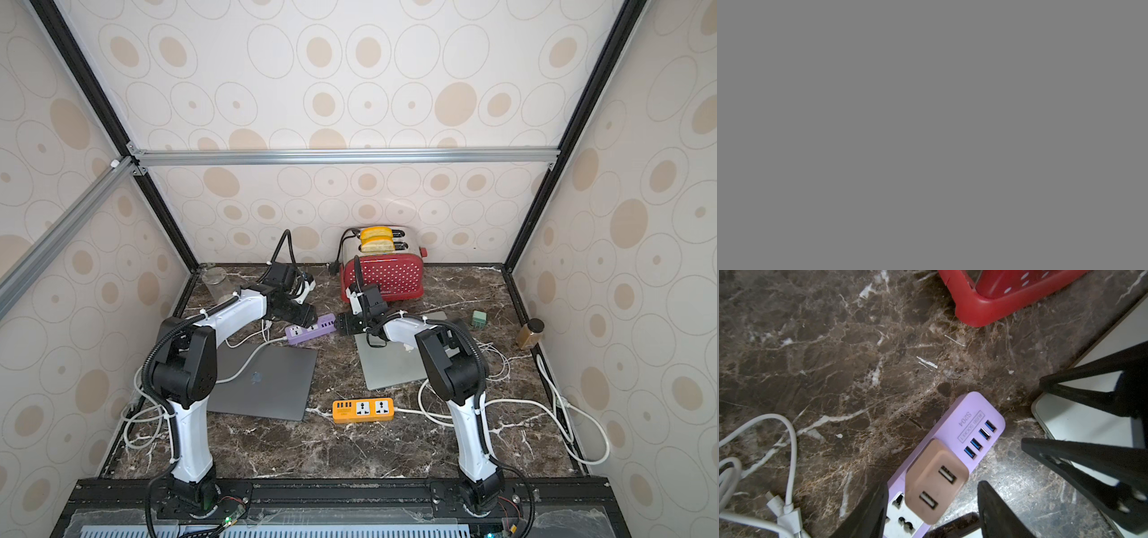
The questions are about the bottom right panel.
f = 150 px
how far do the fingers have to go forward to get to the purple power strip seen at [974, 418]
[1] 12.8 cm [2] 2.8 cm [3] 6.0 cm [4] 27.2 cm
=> [3] 6.0 cm
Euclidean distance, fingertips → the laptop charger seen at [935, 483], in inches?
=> 0.3 in
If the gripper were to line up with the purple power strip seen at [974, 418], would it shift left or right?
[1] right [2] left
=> [1] right
